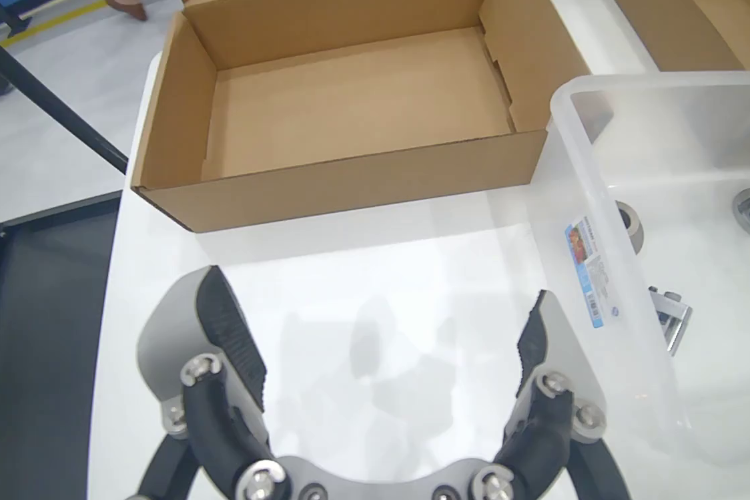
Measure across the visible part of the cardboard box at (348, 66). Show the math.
True span ≈ 31.5 cm
Endpoints: (153, 96), (567, 33)
Span in the image = √((567 − 153)² + (96 − 33)²) = 419 px
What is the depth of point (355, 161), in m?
0.208
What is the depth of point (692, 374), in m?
0.203
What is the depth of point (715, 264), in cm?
22.6
